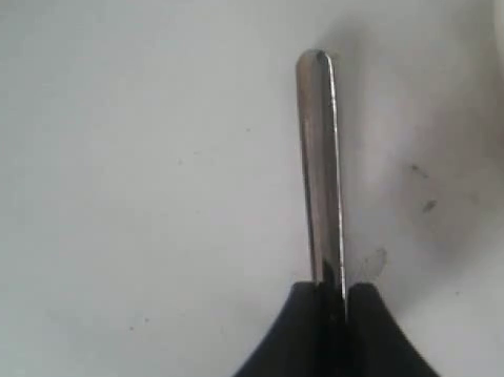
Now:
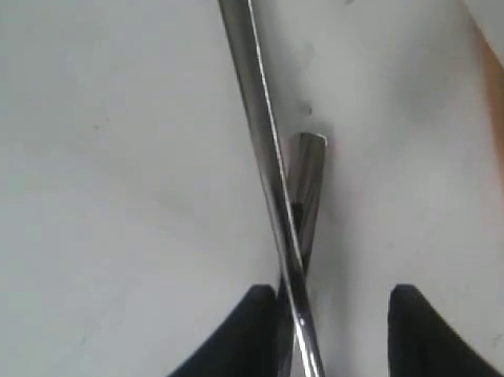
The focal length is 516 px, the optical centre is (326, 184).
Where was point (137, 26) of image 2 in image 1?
[202, 201]
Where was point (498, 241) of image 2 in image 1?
out of view
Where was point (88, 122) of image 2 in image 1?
[127, 308]
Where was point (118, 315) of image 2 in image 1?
out of view
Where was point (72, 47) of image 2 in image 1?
[123, 219]
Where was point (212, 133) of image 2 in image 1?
hidden
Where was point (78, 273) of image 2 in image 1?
out of view
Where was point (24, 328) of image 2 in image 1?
out of view
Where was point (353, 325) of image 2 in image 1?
out of view
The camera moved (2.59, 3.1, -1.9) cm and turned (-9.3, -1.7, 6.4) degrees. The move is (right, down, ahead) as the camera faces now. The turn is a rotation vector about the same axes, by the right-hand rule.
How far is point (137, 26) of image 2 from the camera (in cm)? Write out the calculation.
Same point in image 1: (202, 201)
Lens distortion: small
With the camera's turn undone = (202, 201) rotated by (9.3, 1.7, -6.4) degrees = (215, 130)
Parallax in y = 130 − 26 = 104 px
Pixels from centre = 130 − 184 = -54 px
Depth = (focal length × move down − pixels from centre × move ahead) ÷ parallax = (516 × 3.1 − (-54) × (-1.9)) ÷ 104 = (1599.6 − 102.6) ÷ 104 = 1497 ÷ 104 = 14.4 cm
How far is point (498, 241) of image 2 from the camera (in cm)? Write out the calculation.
Same point in image 1: out of view, so can't triangulate
Depth ≈ 15.7 cm
